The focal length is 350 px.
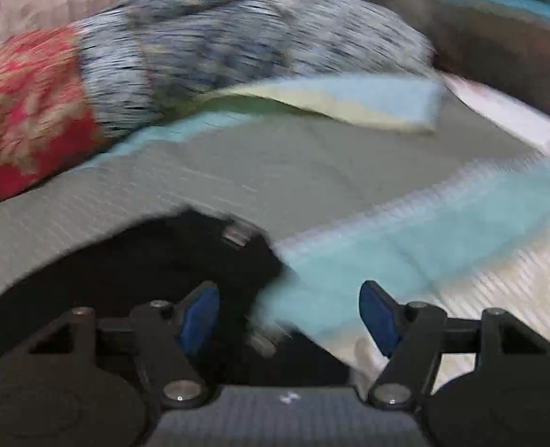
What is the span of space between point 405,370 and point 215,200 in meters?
0.270

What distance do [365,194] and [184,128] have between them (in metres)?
0.267

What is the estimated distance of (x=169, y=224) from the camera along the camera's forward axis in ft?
0.891

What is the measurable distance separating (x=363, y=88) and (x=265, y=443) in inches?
17.41

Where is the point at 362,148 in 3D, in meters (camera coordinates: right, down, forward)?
(0.088, -0.075, 0.347)

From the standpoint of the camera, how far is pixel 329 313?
208 millimetres

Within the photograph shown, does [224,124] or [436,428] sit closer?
[436,428]

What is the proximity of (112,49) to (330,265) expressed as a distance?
43.5 cm

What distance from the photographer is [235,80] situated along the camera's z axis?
484 millimetres

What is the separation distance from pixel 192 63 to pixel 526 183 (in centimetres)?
44.3

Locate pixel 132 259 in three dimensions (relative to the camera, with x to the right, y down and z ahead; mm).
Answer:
(-105, 27, 247)

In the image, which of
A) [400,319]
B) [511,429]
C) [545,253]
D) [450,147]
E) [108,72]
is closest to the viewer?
[511,429]

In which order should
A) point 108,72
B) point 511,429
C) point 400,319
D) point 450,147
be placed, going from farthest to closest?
point 108,72 > point 450,147 > point 400,319 > point 511,429

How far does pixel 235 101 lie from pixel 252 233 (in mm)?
277

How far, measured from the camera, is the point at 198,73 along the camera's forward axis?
47.2cm

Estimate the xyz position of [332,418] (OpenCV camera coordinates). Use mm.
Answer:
(9, 32, 51)

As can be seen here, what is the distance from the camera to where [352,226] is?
0.864 ft

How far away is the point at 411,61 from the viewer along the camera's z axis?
44.8 centimetres

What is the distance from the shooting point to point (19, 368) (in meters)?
0.055

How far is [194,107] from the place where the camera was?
19.11 inches

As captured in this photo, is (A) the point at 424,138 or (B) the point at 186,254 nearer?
(B) the point at 186,254

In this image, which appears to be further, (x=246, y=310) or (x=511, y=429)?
(x=246, y=310)

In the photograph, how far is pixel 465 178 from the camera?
0.275m
